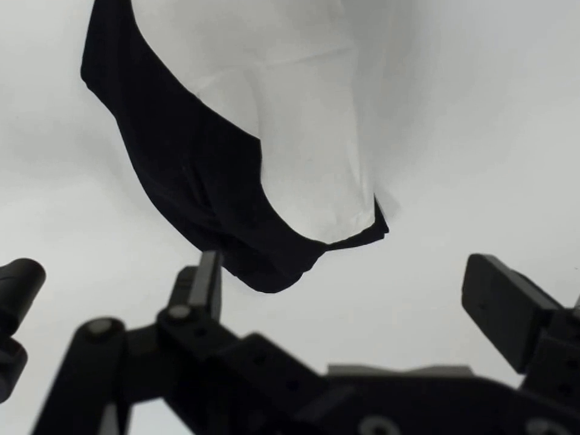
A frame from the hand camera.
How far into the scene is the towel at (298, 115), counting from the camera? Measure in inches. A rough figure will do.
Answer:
15
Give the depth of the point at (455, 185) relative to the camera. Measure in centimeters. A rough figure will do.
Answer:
49
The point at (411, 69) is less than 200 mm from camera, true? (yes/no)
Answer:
no
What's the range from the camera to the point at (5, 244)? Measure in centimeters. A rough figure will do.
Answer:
46
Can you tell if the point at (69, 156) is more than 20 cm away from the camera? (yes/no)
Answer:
yes
